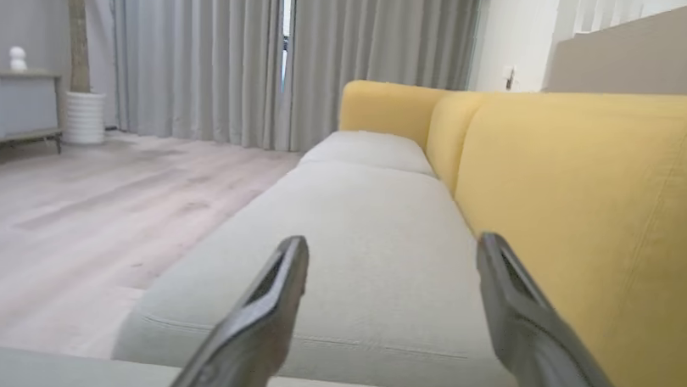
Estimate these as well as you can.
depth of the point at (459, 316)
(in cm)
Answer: About 55.1 cm.
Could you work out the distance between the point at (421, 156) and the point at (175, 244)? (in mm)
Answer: Best guess: 1104 mm.
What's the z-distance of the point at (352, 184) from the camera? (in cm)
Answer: 114.9 cm.
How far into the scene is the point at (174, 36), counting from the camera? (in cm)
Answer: The camera is 363.0 cm from the point at (174, 36).
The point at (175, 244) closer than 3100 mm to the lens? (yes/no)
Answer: Yes
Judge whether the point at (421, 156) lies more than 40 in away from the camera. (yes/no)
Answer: Yes
